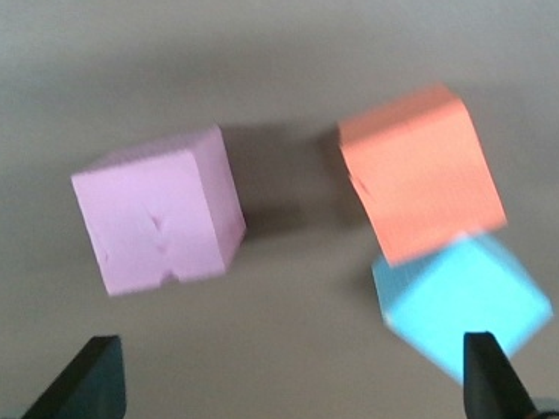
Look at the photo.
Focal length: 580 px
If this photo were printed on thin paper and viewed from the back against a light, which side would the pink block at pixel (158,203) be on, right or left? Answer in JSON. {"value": "right"}
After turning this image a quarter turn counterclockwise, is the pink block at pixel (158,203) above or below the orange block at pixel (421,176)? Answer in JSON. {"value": "below"}
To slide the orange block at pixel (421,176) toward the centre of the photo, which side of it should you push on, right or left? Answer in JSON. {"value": "right"}
